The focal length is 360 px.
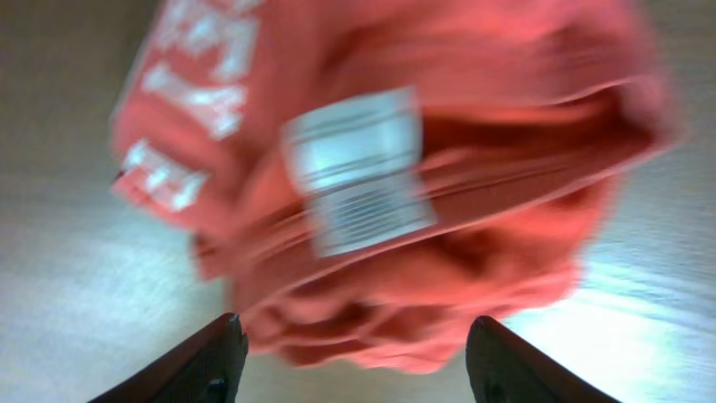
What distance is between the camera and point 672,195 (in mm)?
182

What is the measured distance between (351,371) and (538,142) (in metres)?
0.196

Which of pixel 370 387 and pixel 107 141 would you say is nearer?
pixel 107 141

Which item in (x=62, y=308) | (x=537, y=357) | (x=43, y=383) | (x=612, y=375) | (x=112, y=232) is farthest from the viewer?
(x=43, y=383)

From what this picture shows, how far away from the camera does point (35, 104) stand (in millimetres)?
230

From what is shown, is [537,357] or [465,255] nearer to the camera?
[537,357]

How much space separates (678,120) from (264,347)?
24.5 cm

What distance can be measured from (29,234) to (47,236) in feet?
0.050

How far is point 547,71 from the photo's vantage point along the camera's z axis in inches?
6.09

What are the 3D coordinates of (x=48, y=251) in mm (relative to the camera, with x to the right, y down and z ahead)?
(-231, 38, 271)

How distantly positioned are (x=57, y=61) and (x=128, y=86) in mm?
47

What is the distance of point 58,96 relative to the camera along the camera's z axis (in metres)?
0.225

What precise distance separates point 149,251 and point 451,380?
227mm

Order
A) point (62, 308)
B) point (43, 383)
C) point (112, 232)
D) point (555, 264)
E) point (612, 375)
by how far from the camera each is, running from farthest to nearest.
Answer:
1. point (43, 383)
2. point (62, 308)
3. point (112, 232)
4. point (612, 375)
5. point (555, 264)

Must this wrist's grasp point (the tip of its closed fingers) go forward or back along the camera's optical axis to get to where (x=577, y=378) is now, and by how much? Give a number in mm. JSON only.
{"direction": "back", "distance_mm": 33}

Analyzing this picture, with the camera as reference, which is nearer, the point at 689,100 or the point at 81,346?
the point at 689,100

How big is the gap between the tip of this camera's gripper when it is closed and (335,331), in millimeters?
112

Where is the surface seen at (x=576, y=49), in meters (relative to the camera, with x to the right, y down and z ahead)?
(0.096, -0.065, 0.155)

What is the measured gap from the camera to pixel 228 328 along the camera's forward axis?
0.281 ft

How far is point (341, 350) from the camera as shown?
21.2 cm

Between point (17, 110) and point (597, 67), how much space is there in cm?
33.3

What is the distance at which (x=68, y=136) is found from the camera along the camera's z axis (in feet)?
0.765

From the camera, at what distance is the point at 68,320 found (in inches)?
11.58

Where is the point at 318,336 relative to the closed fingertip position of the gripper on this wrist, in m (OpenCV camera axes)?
(-0.020, 0.041, 0.108)

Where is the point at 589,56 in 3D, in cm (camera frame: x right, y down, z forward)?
(10.1, -6.2, 15.5)

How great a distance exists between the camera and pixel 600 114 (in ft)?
0.523

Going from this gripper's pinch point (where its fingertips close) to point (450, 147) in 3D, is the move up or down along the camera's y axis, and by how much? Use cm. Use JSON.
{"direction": "up", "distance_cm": 5.8}
